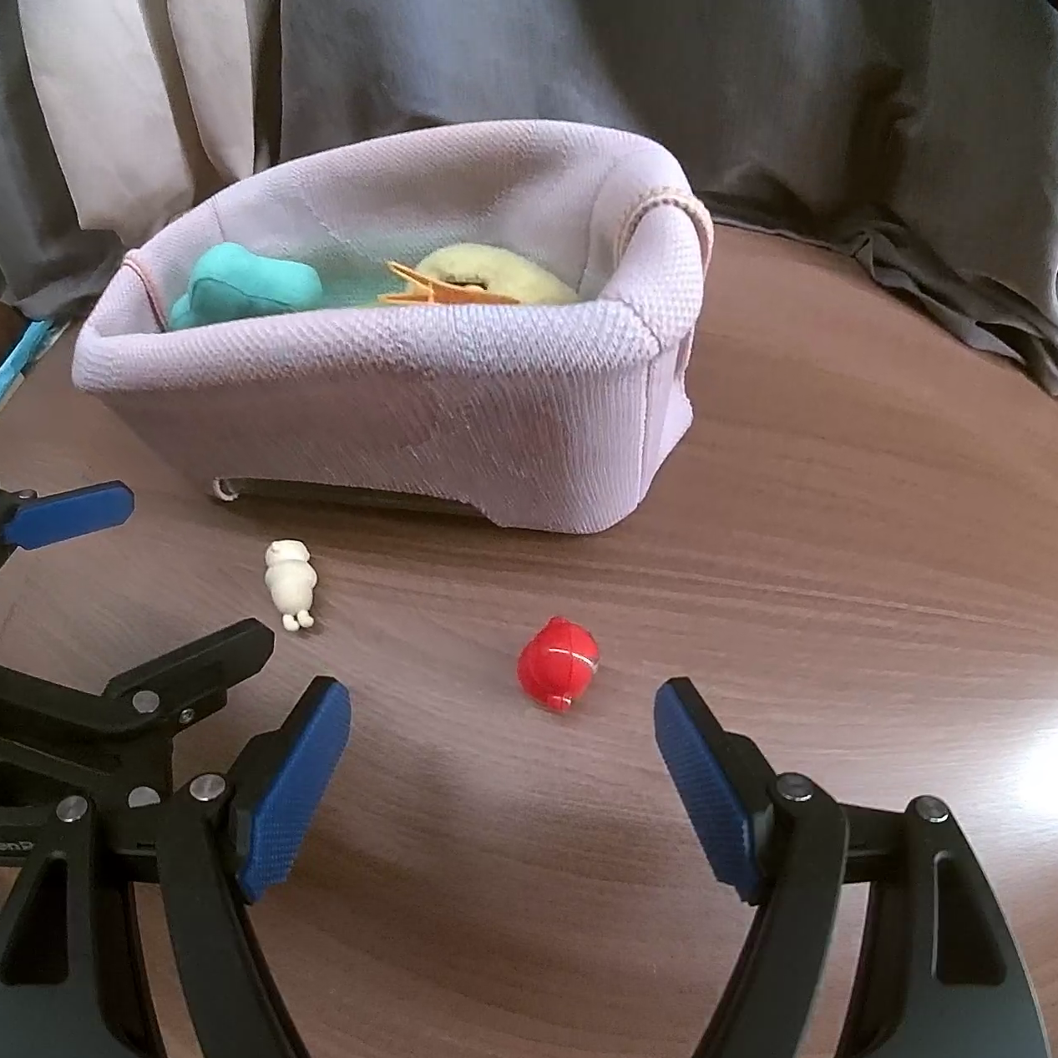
Prompt: Is a leftward move in the image the correct choice for getting from the red toy to the teal plush at (242, 285)?
Response: Yes

Prompt: Starting your eye at the teal plush at (242, 285) in the image and moving it to the red toy, does your gaze move left or right?
Response: Right

